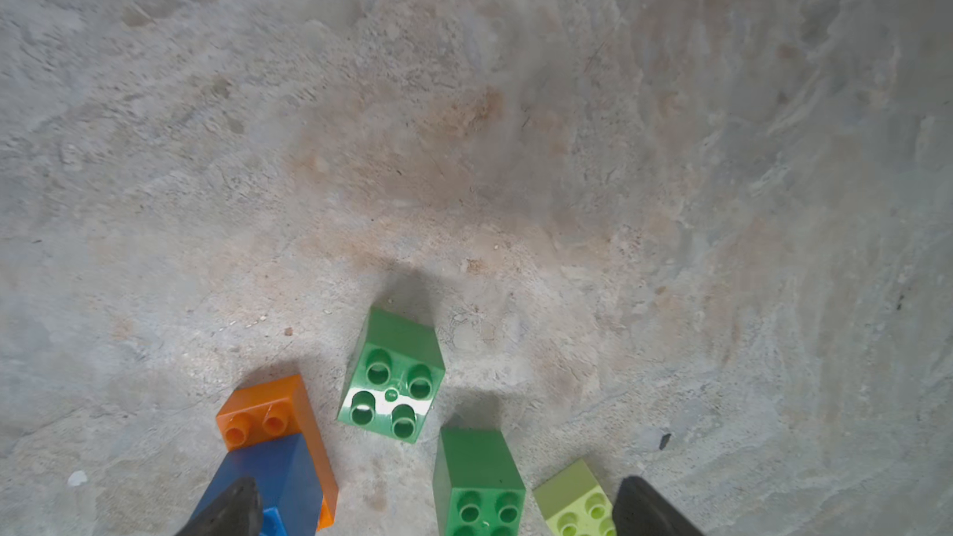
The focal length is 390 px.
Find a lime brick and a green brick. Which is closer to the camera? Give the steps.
Lime brick: pixel (572, 499), depth ≈ 19.2 cm
Green brick: pixel (479, 487), depth ≈ 16.1 cm
Compare the depths: 16.1 < 19.2
Answer: green brick
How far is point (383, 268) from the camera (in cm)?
17.4
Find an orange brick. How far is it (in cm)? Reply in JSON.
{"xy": [266, 412], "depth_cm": 16.0}
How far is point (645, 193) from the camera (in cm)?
17.9
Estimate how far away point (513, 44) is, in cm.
15.9
